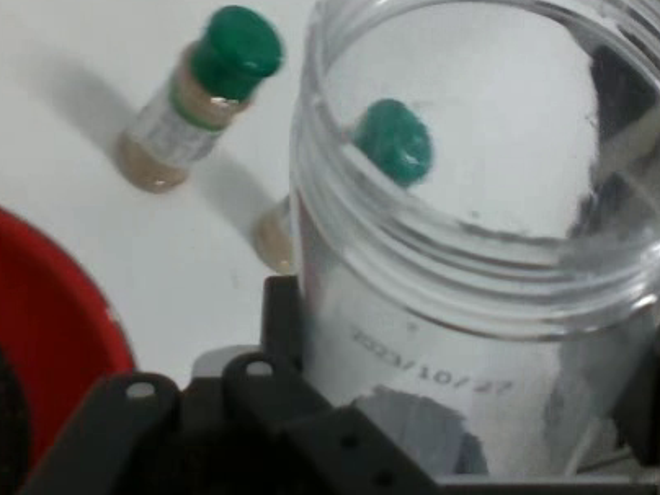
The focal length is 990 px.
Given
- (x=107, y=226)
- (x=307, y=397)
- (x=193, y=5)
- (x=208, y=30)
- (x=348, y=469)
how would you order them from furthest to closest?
(x=193, y=5) > (x=107, y=226) > (x=208, y=30) > (x=307, y=397) > (x=348, y=469)

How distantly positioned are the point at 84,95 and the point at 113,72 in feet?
0.084

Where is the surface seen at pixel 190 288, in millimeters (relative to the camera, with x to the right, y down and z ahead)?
(-65, 19, 458)

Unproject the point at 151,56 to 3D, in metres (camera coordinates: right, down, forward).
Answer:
(-0.094, -0.101, 0.516)

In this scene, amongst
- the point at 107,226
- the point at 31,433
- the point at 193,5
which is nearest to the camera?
the point at 31,433

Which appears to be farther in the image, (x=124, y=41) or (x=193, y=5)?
(x=193, y=5)

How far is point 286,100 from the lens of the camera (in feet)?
1.844

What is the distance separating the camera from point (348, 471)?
0.364 feet

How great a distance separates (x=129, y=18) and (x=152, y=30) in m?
0.013

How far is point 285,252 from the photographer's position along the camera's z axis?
0.483m

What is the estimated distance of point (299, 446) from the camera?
116 mm

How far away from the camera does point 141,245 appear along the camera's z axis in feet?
1.488

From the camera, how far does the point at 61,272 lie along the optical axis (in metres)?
0.352

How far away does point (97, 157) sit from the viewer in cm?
46.2

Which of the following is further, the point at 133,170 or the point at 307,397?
the point at 133,170

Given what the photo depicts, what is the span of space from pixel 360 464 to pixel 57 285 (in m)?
0.262

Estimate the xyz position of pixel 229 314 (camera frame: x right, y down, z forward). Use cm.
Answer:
(-4.7, 3.2, 46.4)

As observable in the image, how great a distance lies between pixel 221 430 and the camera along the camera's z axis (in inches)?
5.50

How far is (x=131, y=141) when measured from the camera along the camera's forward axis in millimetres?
457

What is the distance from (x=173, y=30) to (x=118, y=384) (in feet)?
1.388

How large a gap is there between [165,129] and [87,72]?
0.075m

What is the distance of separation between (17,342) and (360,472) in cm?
28.1

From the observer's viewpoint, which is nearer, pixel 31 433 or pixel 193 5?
pixel 31 433
